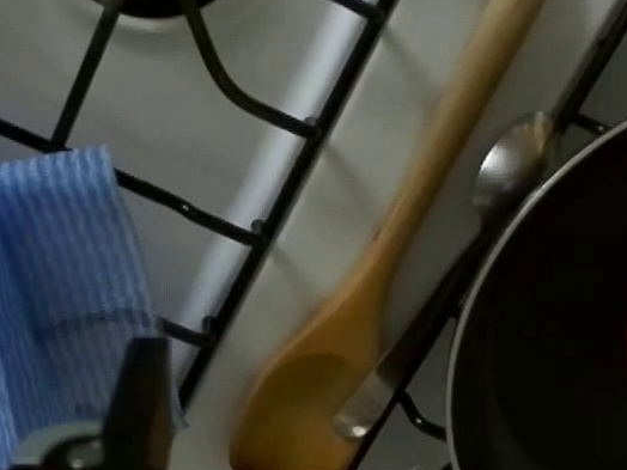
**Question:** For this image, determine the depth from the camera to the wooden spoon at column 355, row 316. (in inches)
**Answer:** 17.6 in

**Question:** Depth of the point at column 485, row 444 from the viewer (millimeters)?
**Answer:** 438 mm

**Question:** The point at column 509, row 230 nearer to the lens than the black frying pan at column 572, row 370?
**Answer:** yes

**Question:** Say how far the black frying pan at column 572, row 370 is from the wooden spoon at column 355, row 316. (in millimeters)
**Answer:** 117 mm

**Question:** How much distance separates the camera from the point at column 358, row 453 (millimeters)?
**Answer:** 495 mm

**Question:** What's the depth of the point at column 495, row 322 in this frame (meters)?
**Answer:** 0.431 m

